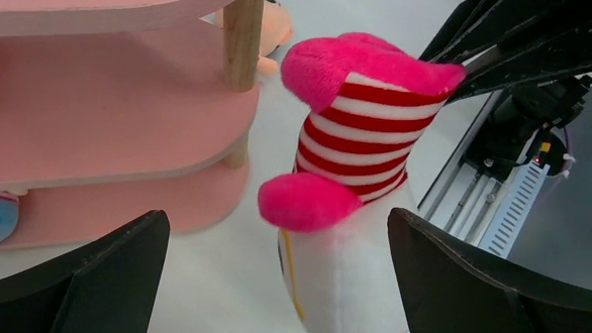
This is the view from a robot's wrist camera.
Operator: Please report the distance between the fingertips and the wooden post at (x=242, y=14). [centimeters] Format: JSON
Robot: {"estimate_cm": 19.6}
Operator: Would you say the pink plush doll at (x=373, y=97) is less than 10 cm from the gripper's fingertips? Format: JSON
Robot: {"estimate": true}
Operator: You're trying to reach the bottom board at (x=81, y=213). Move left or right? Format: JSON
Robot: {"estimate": "left"}
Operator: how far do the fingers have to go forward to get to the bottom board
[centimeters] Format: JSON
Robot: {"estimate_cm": 18.1}
